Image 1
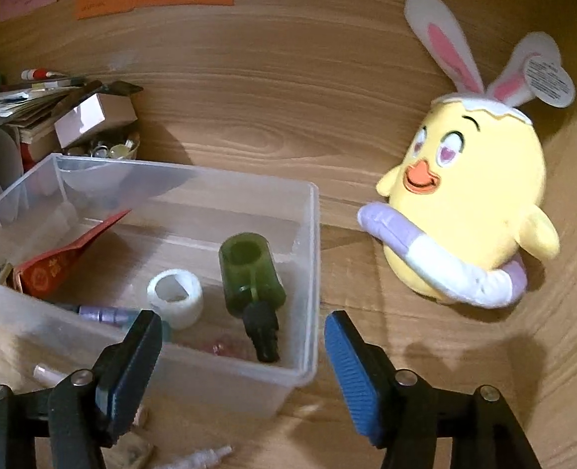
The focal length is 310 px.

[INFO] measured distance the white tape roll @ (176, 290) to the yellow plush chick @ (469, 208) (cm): 21.8
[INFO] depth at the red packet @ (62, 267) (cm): 18.0
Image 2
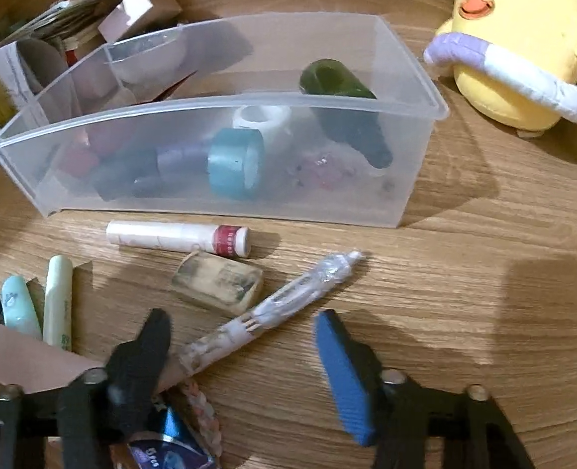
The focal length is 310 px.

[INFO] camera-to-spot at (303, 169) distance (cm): 13.5
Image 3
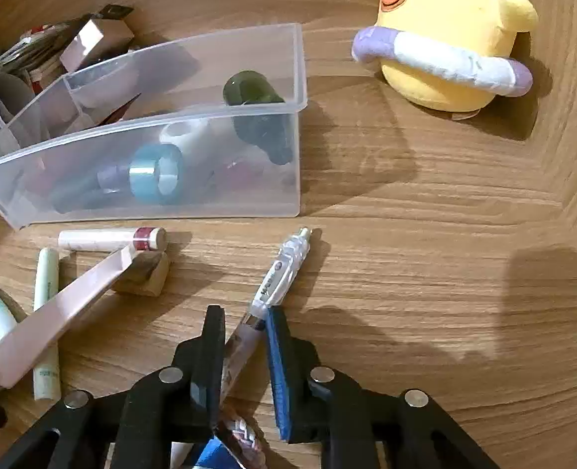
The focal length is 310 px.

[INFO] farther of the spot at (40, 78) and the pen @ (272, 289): spot at (40, 78)
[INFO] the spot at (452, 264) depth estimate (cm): 15.1
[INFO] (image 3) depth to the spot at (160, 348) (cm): 13.3
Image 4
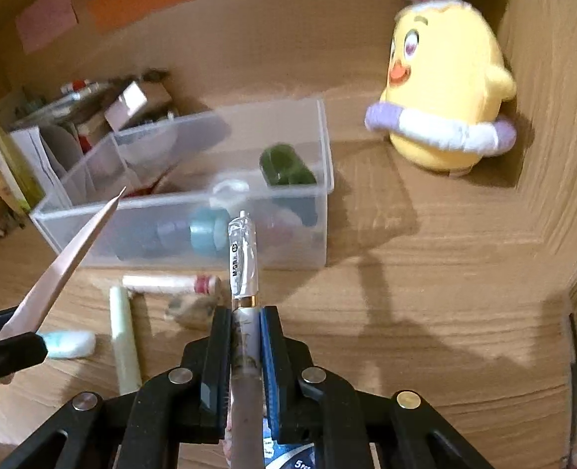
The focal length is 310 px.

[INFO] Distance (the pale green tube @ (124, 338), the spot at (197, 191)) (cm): 19.2
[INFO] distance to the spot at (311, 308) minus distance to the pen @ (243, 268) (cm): 6.9
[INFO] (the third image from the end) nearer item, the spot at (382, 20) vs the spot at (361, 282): spot at (361, 282)
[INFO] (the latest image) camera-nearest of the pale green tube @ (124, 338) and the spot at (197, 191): pale green tube @ (124, 338)
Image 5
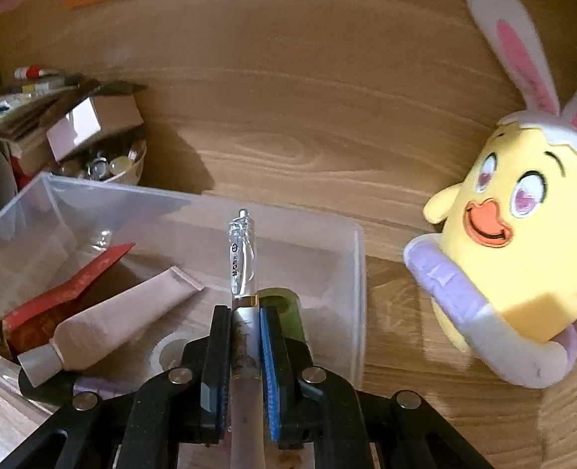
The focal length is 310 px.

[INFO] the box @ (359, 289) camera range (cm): 15.5
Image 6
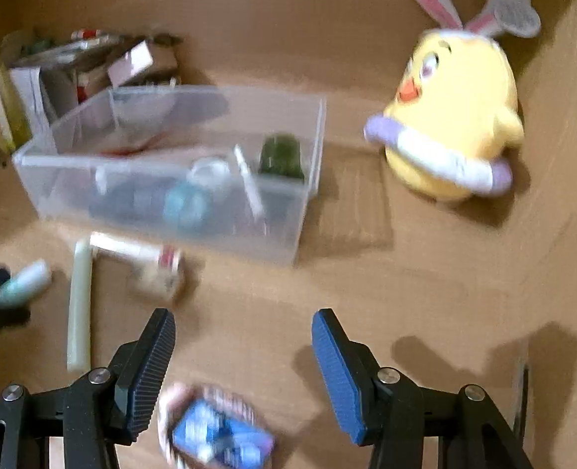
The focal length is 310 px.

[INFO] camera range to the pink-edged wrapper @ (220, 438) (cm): 12.7
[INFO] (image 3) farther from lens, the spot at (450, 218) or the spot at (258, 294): spot at (450, 218)
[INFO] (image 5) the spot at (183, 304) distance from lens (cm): 21.7
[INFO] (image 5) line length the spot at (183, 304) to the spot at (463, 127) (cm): 27.9
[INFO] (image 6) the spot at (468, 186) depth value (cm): 22.1
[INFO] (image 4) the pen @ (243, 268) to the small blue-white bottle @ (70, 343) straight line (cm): 16.4
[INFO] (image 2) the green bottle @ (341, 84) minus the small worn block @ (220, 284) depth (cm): 4.6
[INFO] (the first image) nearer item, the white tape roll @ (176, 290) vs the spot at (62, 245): white tape roll @ (176, 290)
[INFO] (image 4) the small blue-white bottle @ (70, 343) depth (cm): 17.9
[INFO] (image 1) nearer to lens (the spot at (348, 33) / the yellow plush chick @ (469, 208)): yellow plush chick @ (469, 208)
